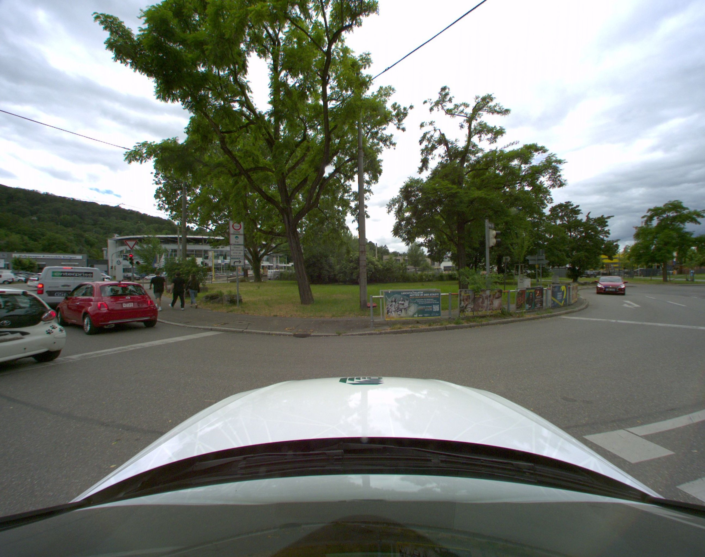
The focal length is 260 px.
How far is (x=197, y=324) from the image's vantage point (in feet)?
29.9

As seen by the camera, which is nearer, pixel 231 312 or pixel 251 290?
pixel 231 312

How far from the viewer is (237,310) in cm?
1162

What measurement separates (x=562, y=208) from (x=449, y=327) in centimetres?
4442

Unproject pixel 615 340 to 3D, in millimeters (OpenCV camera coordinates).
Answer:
(6030, 1458, 6162)

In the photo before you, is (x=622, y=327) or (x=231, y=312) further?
(x=231, y=312)

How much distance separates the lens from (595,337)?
21.3 feet

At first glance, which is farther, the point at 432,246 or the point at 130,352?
the point at 432,246

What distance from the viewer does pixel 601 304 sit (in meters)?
14.1

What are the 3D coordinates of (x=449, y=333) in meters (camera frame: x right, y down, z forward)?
(2.64, 1.60, 7.61)

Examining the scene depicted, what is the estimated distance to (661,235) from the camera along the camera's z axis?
134 ft

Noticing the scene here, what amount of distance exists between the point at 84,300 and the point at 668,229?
6622cm

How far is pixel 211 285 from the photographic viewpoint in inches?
1042

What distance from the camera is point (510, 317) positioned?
917 centimetres

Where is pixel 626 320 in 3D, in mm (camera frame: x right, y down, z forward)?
(8921, 1426, 8737)

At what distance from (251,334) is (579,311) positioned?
13.1 meters

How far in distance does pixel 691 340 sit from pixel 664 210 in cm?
5579

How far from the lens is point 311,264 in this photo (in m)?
33.0

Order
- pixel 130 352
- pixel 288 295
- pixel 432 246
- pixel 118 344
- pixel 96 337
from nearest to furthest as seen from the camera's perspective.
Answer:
pixel 130 352 < pixel 118 344 < pixel 96 337 < pixel 288 295 < pixel 432 246

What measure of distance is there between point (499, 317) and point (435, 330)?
8.91 feet

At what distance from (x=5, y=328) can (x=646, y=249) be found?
2657 inches

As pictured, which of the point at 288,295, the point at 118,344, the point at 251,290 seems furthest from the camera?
the point at 251,290

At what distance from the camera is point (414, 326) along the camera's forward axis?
8.03m
